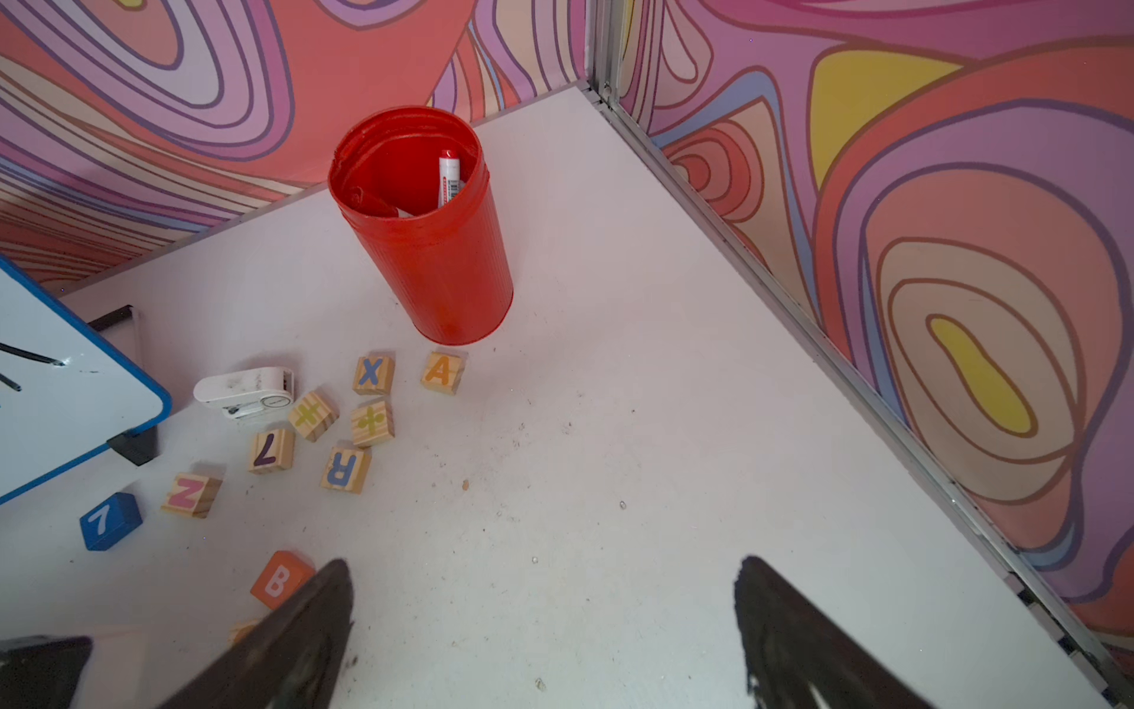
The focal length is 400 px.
Looking at the picture, what's the actual width of the red cup?

9.8 cm

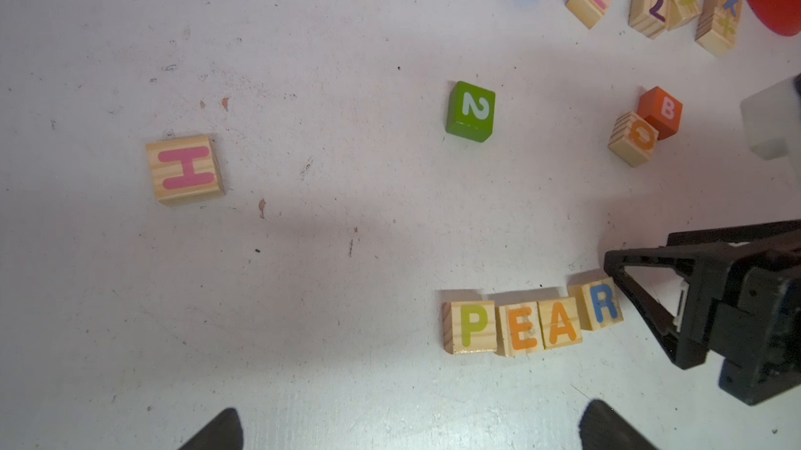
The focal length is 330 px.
Looking at the picture, what's the actual width of the green painted cube?

3.2 cm

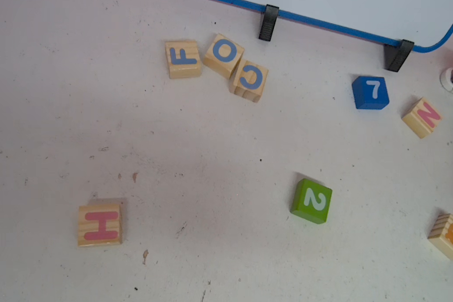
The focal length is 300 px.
Looking at the picture, what's the actual width of the block at x=99, y=219?

3.1 cm

